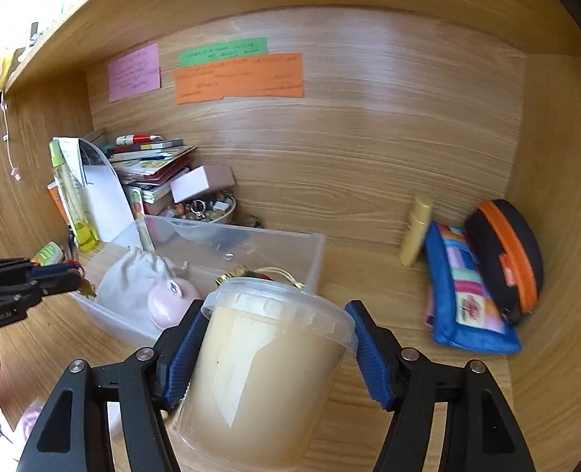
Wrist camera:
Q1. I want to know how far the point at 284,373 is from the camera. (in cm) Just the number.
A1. 7.1

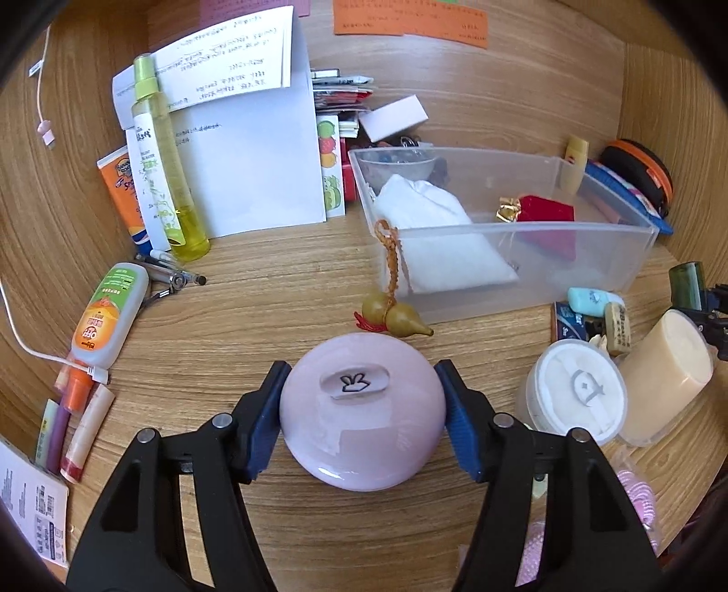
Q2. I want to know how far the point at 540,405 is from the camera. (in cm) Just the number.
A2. 10.2

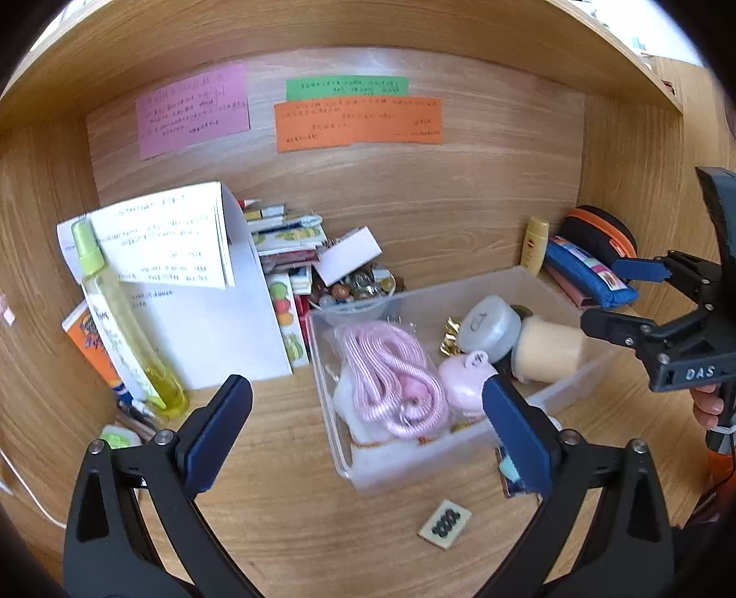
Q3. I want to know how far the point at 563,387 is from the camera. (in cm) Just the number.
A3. 16.4

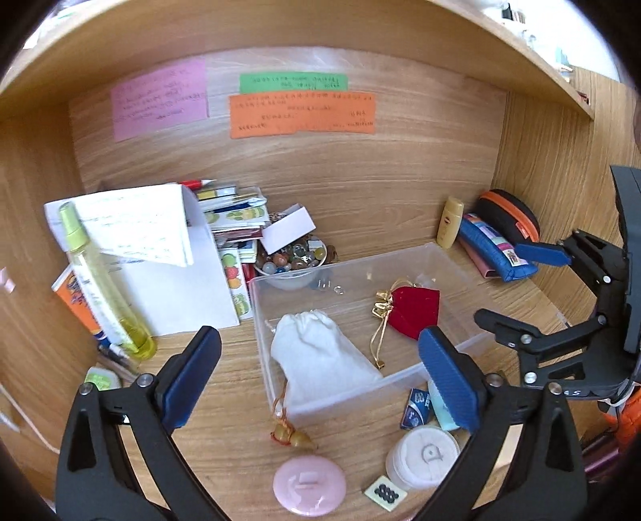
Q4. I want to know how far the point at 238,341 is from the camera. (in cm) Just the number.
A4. 28.9

